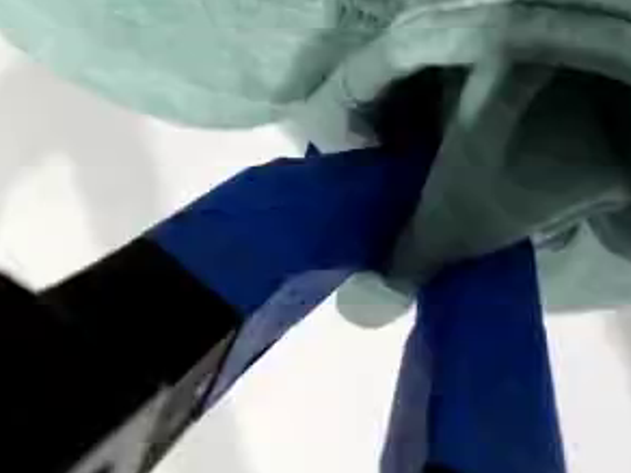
<question>farther from camera: the spot at pixel (333, 379) or the spot at pixel (46, 232)?</question>
<answer>spot at pixel (46, 232)</answer>
<question>If I'm looking through this camera, how far away is the spot at pixel (353, 350), in meters? Just the number.</question>
<answer>0.246</answer>
<question>what depth is the spot at pixel (348, 430) at
[meters] Just the number.</question>
<answer>0.253</answer>
